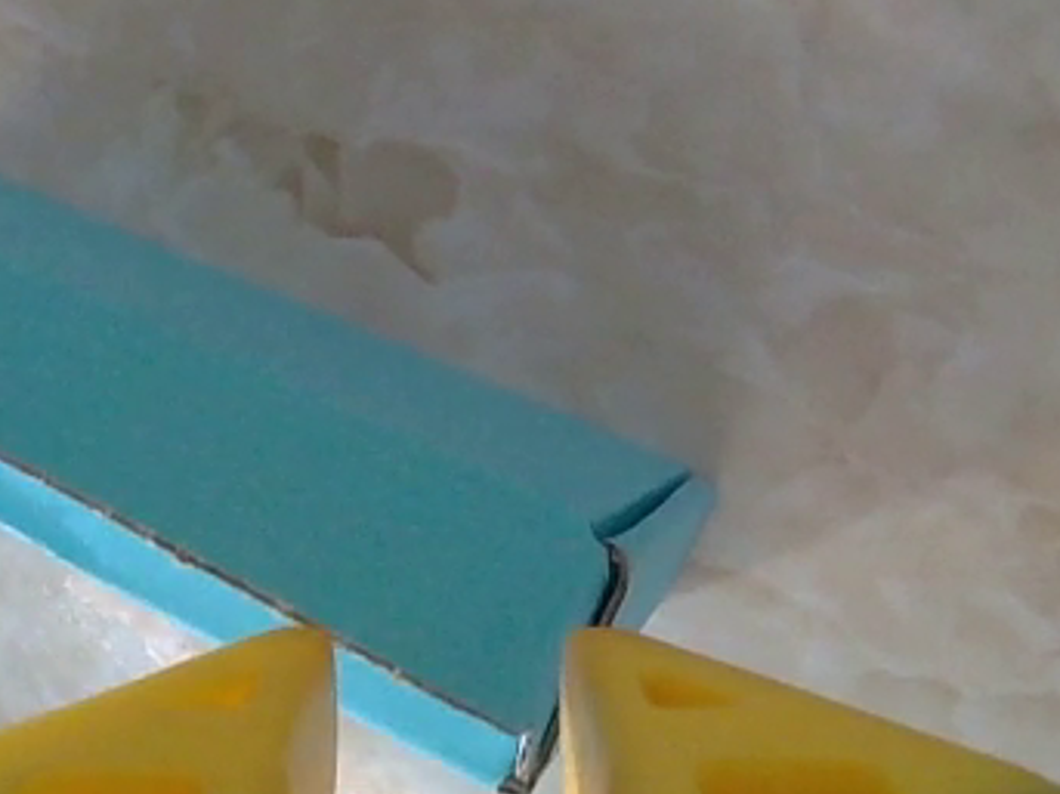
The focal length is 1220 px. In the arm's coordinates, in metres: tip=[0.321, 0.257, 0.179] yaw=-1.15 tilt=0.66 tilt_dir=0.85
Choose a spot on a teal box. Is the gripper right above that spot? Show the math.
Teal box: pixel (245, 461)
Going straight down, the gripper lands at: (560, 605)
Offset right in the image ≈ -0.037 m
Offset up in the image ≈ 0.015 m
Image right, in the arm's axes = (cos(yaw), sin(yaw)) = (cos(-1.15), sin(-1.15)) = (0.408, -0.913)
Image up, in the arm's axes = (-sin(yaw), cos(yaw)) = (0.913, 0.408)
Move = offset right × image right + offset up × image up = -0.037 × (0.408, -0.913) + 0.015 × (0.913, 0.408) = (-0.001, 0.040) m
New position = tip + move = (0.321, 0.257) + (-0.001, 0.040) = (0.320, 0.297) m
Distance to move = √((-0.001)² + 0.040²) = 0.040 m
Lined up (within 0.02 m)? 0.040 ≥ 0.02, so no
